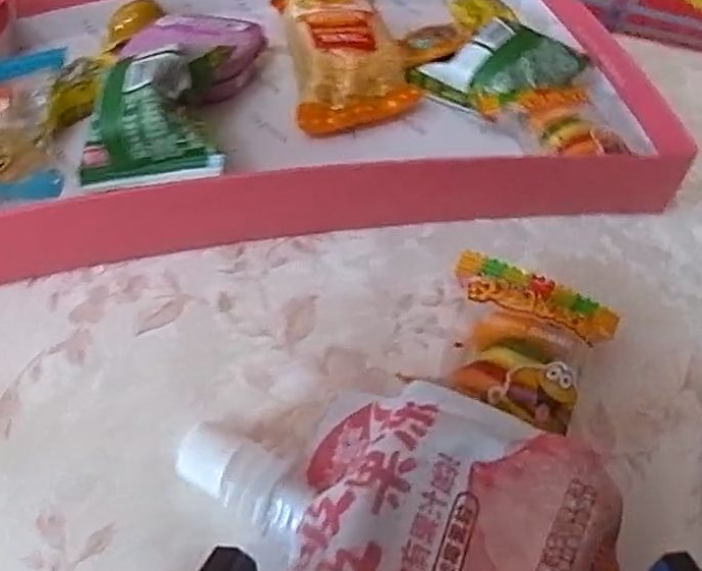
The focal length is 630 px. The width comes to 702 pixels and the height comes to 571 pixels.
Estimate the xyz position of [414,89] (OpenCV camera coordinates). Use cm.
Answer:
(2.3, -7.9, 23.9)

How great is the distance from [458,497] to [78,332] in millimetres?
120

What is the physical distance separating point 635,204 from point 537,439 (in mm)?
128

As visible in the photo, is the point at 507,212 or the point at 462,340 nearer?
the point at 462,340

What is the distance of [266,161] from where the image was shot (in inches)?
8.69

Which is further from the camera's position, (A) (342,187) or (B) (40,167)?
(B) (40,167)

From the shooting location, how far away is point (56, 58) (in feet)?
0.707

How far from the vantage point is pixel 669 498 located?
14.9cm

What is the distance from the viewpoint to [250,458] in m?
0.143

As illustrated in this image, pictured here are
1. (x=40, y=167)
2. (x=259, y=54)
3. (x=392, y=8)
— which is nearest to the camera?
(x=40, y=167)

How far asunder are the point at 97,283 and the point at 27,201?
54 mm

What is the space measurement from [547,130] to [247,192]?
11.0cm

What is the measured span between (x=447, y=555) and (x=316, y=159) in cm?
15.1

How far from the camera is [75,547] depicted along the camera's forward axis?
134 millimetres

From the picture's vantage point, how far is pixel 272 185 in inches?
7.01

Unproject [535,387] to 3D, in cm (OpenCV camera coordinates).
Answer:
(4.4, 2.4, 14.3)

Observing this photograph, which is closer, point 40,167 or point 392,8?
point 40,167

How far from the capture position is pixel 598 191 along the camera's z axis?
206mm

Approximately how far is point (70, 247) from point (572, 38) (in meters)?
0.237

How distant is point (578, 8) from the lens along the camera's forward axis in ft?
0.877

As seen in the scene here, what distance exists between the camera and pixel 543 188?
0.199 m

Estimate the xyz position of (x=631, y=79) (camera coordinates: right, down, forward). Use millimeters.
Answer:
(113, -91, 234)

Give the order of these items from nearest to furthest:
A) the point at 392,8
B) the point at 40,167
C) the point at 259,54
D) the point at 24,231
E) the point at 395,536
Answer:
the point at 395,536, the point at 24,231, the point at 40,167, the point at 259,54, the point at 392,8
